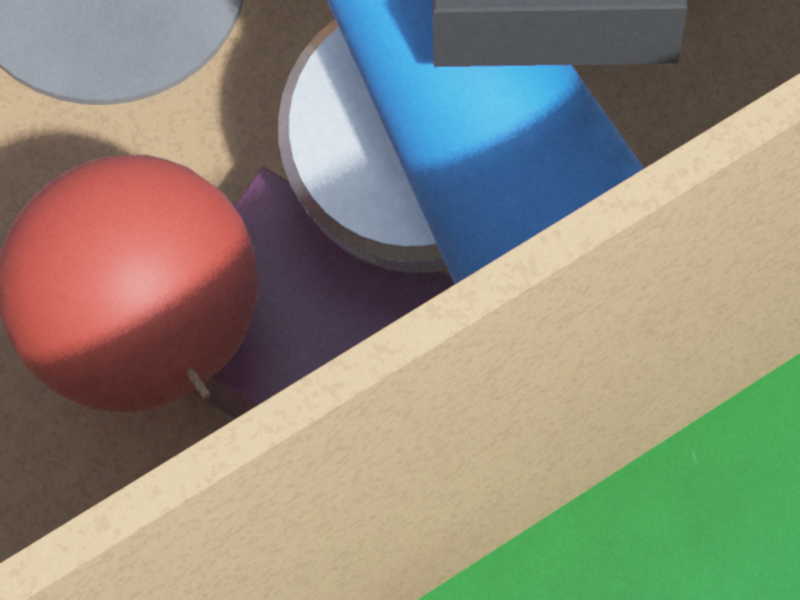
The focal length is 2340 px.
I want to know how far the surface at 76,281 is from the camera.
[A] 132.4 centimetres
[B] 33.8 centimetres
[C] 66.9 centimetres
=> [C] 66.9 centimetres
How far is the surface at 195,272 to the surface at 404,557?
[A] 30.1 centimetres
[B] 17.7 centimetres
[C] 10.4 centimetres
=> [C] 10.4 centimetres
How far does the camera sit from the surface at 195,272?
[A] 143.5 centimetres
[B] 67.6 centimetres
=> [B] 67.6 centimetres
Range to the surface at 330,213?
[A] 24.8 centimetres
[B] 14.6 centimetres
[C] 42.3 centimetres
[D] 72.2 centimetres
=> [D] 72.2 centimetres
Under 200 centimetres from the camera, the surface at 54,470?
[A] Yes
[B] No
=> [A] Yes
Tell me the distance from the viewpoint to the surface at 446,190.
[A] 31.8 centimetres
[B] 66.7 centimetres
[C] 139.9 centimetres
=> [B] 66.7 centimetres
